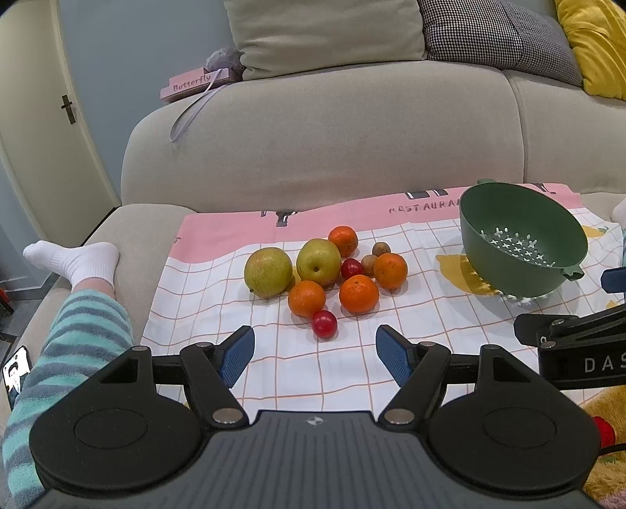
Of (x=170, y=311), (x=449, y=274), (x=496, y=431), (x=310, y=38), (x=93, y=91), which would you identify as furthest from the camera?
(x=93, y=91)

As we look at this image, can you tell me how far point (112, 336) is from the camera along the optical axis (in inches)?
9.63

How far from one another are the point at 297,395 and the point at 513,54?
2.633ft

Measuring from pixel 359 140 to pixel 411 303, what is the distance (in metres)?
0.345

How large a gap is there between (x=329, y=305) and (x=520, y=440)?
32.3 centimetres

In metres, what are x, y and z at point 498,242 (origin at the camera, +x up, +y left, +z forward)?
(0.028, -0.288, 0.390)

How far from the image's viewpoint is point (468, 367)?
0.085 m

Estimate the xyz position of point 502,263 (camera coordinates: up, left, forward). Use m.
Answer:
(-0.003, -0.206, 0.273)

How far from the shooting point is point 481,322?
297 mm

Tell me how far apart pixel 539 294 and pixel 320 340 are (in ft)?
0.897

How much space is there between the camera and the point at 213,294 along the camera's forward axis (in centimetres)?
42.1

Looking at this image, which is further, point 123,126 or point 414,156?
point 123,126

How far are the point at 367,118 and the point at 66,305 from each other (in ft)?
1.910

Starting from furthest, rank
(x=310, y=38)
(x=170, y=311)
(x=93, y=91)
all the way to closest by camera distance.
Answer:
(x=93, y=91), (x=310, y=38), (x=170, y=311)

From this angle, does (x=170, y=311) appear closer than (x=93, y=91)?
Yes

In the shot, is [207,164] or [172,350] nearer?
[172,350]

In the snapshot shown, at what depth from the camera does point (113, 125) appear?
28.20 inches

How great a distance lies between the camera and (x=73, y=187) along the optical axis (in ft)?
3.709

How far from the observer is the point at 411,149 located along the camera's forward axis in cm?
52.7

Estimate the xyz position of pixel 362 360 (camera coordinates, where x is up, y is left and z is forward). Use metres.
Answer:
(-0.105, -0.051, 0.293)

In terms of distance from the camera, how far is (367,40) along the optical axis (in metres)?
0.476

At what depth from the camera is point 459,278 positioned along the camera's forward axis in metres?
0.353

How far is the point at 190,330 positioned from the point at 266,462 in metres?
0.384
